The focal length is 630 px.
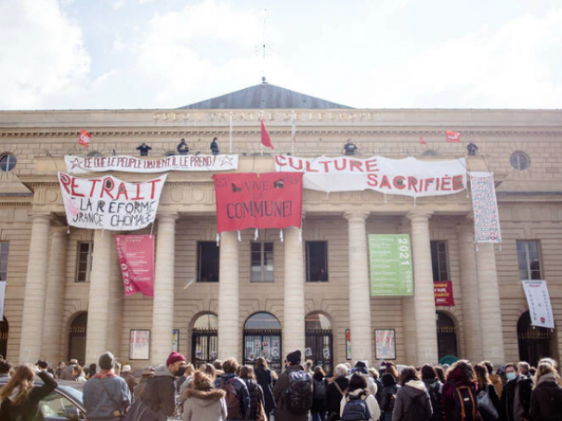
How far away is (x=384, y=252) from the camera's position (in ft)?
82.7

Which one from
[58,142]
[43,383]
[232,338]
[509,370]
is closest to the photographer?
[43,383]

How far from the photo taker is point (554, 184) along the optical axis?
3152cm

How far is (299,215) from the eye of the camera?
2492 centimetres

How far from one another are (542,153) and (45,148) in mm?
25359

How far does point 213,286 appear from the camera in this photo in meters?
28.5

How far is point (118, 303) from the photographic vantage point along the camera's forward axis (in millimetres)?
27547

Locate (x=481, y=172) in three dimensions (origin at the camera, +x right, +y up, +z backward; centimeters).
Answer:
(826, 159, -2598)

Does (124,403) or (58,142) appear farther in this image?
(58,142)

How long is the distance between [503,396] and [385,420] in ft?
7.28

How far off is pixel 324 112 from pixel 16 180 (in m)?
16.0

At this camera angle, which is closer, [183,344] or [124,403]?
[124,403]

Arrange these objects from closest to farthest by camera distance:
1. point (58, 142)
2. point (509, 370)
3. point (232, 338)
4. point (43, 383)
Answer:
1. point (43, 383)
2. point (509, 370)
3. point (232, 338)
4. point (58, 142)

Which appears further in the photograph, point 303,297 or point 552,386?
point 303,297

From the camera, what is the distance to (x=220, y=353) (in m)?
24.2

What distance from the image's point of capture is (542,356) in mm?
29821

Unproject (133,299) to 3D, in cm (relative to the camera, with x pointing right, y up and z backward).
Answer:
(-670, -407, -2825)

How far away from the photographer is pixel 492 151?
31.9 metres

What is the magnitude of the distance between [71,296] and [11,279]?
135 inches

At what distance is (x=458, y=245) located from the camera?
28.8m

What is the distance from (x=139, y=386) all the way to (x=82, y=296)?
70.5 feet

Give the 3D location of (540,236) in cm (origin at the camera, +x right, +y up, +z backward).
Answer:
(1228, -125, -2999)

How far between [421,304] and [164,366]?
18.2 meters
